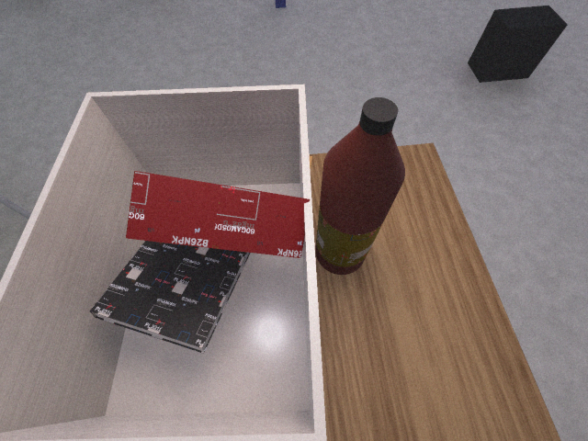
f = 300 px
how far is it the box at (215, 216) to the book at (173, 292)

about 0.151 m

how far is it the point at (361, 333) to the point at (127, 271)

about 0.349 m

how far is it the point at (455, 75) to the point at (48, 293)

about 2.263 m

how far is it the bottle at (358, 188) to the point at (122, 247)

about 0.382 m

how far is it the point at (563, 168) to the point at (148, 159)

about 1.925 m

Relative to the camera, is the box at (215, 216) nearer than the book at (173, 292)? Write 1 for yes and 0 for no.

1

